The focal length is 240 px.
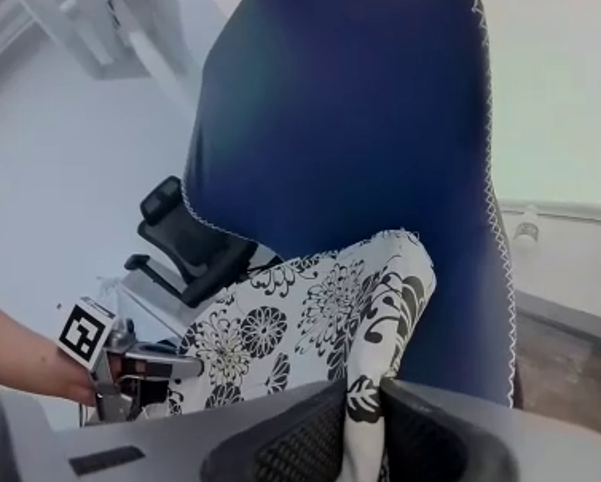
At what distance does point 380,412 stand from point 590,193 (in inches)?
29.46

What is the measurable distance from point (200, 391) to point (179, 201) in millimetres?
1374

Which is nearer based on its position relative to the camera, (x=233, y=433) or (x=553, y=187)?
(x=233, y=433)

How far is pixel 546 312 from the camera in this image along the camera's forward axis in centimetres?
31.2

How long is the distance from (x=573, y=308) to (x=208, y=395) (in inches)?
25.41

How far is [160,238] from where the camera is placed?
4.627 ft

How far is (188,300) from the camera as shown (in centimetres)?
98.9

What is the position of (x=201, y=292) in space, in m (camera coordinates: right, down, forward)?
(-0.407, 0.203, 0.983)

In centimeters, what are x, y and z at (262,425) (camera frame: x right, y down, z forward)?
(-1.5, 5.6, 6.5)

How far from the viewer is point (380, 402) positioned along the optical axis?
84 millimetres

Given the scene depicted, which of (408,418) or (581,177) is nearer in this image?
(408,418)

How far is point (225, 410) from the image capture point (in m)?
0.072

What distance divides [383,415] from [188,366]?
0.312 m

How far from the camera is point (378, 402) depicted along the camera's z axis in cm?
8.4

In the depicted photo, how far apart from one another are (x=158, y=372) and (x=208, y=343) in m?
0.079

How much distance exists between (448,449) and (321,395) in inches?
2.08

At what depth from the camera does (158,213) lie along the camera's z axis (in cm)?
141.0

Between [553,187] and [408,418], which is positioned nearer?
[408,418]

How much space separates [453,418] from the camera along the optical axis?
53mm

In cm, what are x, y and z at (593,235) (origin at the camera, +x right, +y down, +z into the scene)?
(65.7, -2.7, 29.2)

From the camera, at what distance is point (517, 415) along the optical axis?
0.144 feet
